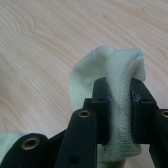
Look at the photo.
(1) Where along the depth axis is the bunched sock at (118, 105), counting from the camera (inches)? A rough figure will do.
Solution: 3
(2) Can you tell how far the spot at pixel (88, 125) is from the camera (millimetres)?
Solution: 64
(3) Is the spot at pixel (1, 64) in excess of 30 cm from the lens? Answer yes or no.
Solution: No.
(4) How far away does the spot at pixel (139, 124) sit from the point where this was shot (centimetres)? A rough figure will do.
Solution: 7
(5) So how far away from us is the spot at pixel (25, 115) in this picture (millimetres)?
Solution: 203
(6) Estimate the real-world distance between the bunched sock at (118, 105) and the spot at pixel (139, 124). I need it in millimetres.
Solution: 15
